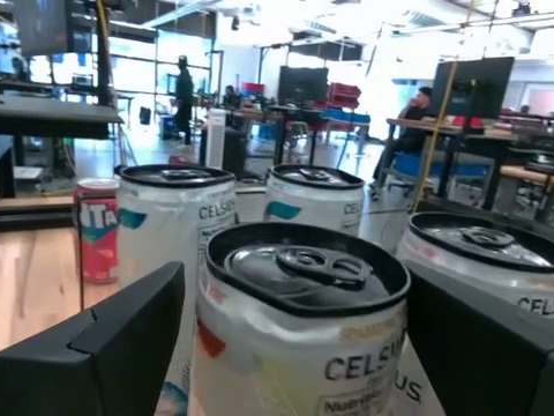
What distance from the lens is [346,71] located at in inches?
211.51

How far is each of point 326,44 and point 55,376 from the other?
585.3 centimetres

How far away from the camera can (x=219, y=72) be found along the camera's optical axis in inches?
206.44

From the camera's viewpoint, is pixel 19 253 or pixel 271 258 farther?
pixel 19 253

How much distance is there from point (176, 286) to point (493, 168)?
3106 mm

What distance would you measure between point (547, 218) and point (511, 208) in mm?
215

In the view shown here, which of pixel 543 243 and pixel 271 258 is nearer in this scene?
pixel 271 258

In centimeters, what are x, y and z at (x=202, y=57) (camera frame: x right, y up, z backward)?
(-106.9, 215.1, -528.3)

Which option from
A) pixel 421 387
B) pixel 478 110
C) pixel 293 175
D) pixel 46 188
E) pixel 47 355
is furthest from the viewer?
pixel 46 188

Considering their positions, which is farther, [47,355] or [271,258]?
[271,258]

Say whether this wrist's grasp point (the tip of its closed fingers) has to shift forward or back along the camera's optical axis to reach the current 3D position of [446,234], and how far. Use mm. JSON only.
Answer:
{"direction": "forward", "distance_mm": 38}

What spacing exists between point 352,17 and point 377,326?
19.326ft

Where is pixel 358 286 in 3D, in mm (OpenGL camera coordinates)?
(20, -19, -94)

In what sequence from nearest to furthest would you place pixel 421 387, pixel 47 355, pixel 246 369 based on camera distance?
pixel 47 355 < pixel 246 369 < pixel 421 387

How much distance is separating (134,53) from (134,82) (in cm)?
39.8

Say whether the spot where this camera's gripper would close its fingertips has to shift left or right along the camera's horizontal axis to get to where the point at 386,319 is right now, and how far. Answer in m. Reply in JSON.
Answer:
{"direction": "right", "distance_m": 0.019}

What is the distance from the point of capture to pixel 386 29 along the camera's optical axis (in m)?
5.17

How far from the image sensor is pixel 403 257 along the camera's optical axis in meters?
0.14

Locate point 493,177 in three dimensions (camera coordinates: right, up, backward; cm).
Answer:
(155.5, 22.0, -275.0)

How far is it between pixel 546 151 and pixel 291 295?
9.980 feet

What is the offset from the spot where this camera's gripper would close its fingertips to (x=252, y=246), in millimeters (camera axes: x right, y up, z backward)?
(-13, 8, -1)

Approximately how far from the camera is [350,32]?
5318mm

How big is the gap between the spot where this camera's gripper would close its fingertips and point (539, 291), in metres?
0.08

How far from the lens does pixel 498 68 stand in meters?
2.59

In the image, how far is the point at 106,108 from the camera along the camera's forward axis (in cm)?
120.4

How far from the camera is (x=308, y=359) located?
0.266 feet

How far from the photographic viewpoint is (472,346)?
0.249 feet
